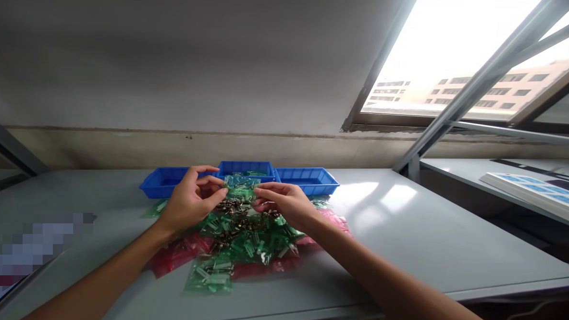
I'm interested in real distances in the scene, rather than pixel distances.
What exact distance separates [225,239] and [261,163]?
27.0 centimetres

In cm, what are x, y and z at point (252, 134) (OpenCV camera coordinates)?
(-11.0, -11.3, 49.8)

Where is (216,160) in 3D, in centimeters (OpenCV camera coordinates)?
(-25.0, 0.2, 52.6)

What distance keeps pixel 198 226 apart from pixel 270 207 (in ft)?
0.45

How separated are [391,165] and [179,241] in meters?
0.76

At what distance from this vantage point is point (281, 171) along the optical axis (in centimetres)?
43.0

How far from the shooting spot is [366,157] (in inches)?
25.68

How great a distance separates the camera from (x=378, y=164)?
0.68m

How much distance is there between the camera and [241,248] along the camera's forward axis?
225 millimetres

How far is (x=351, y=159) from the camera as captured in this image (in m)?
0.65

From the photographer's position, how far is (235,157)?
1.750ft

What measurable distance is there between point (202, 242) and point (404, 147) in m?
0.77

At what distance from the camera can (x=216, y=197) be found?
0.21 meters

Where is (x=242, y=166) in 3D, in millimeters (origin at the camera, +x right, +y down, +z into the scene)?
(-128, 27, 443)

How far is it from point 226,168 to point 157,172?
0.559ft

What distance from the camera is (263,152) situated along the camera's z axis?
0.55m

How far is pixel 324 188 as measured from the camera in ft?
1.26

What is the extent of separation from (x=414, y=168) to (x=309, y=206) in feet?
1.77
